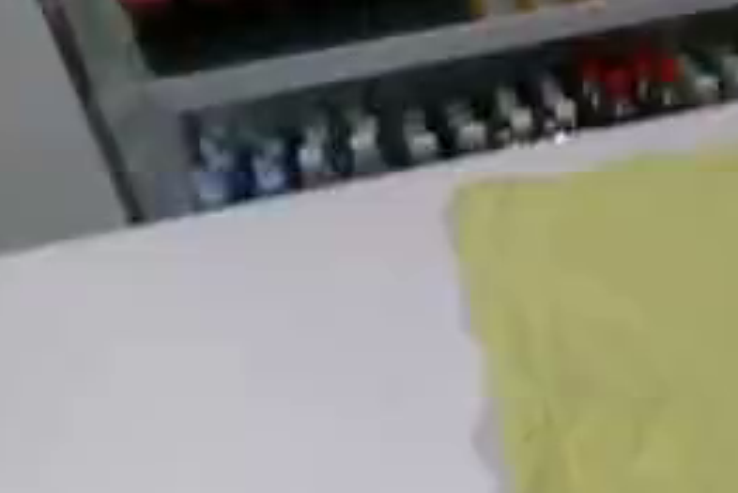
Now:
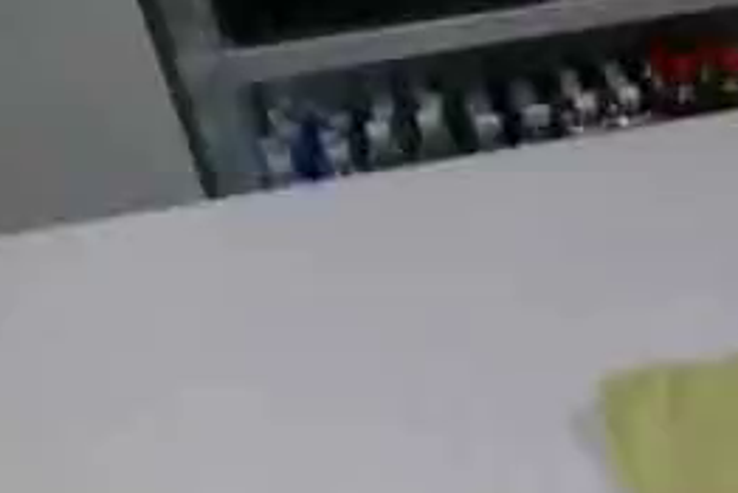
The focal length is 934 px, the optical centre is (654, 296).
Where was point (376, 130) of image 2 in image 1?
[308, 157]
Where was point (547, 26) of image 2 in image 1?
[480, 45]
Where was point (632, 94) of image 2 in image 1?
[569, 109]
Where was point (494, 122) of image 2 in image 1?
[429, 143]
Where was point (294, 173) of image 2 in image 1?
[227, 199]
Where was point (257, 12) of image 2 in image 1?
[183, 41]
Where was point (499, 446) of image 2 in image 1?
[372, 479]
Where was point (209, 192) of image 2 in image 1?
[137, 220]
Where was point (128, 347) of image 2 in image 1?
[1, 393]
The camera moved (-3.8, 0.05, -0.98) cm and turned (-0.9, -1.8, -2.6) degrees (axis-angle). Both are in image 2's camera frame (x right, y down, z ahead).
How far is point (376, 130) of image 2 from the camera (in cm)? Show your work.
In image 1: (308, 157)
Lens distortion: small
With the camera's turn undone = (308, 157) rotated by (0.9, 1.8, 2.6) degrees = (347, 129)
Disparity in x = 347 - 376 = -29 px
Pixels from centre = 347 - 654 = -307 px
Depth = (focal length * move right - pixels from centre * move ahead) / disparity = (934 * (-3.8) - (-307) * (-0.98)) / (-29) = (-3549.2 - 300.86) / (-29) = -3850.06 / (-29) = 132.8 cm
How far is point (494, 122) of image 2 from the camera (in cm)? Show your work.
In image 1: (429, 143)
Lens distortion: small
With the camera's turn undone = (429, 143) rotated by (0.9, 1.8, 2.6) degrees = (467, 120)
Disparity in x = 467 - 494 = -27 px
Pixels from centre = 467 - 654 = -187 px
Depth = (focal length * move right - pixels from centre * move ahead) / disparity = (934 * (-3.8) - (-187) * (-0.98)) / (-27) = (-3549.2 - 183.26) / (-27) = -3732.46 / (-27) = 138.2 cm
